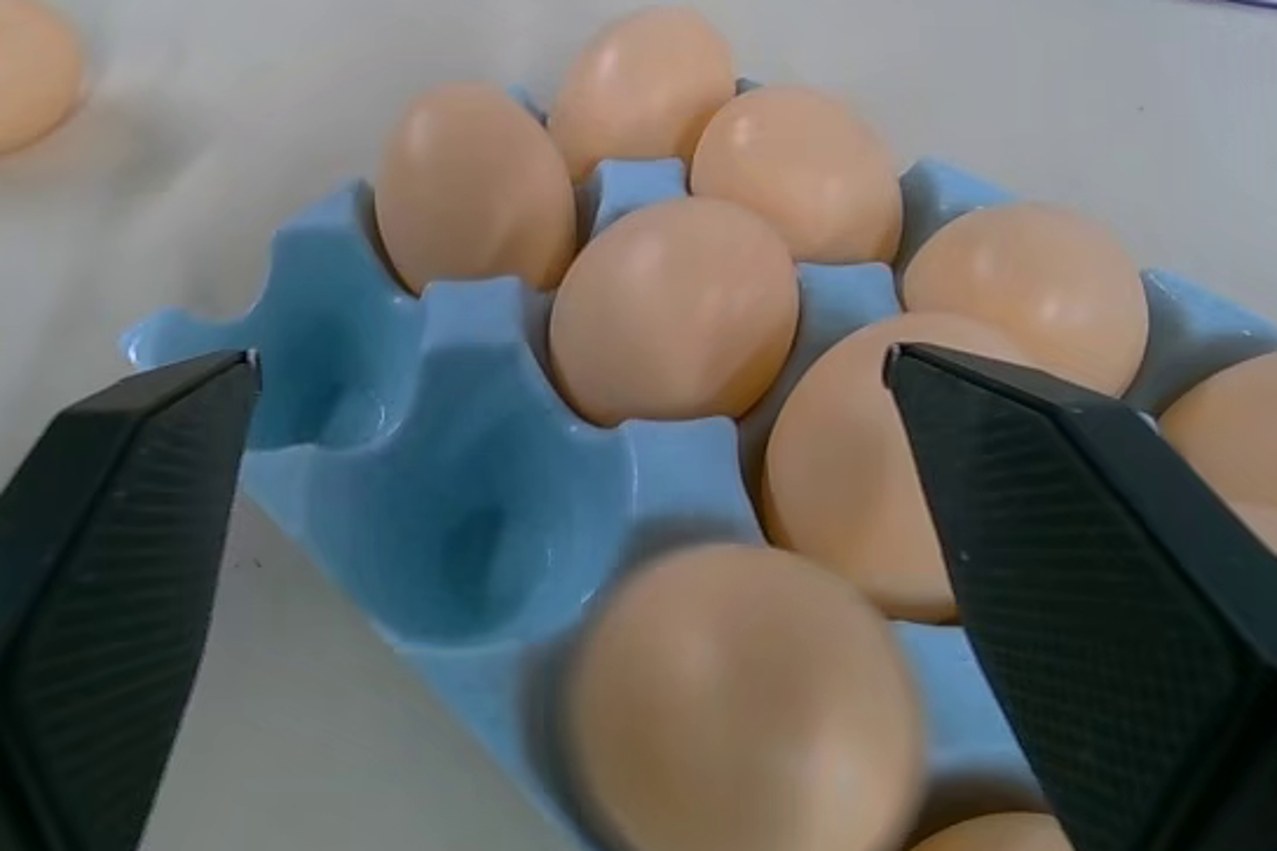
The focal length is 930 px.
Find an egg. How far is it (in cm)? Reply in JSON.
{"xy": [746, 709], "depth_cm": 11.4}
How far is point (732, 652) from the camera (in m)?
0.12
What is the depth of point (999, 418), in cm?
8.2
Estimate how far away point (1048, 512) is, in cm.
7.4
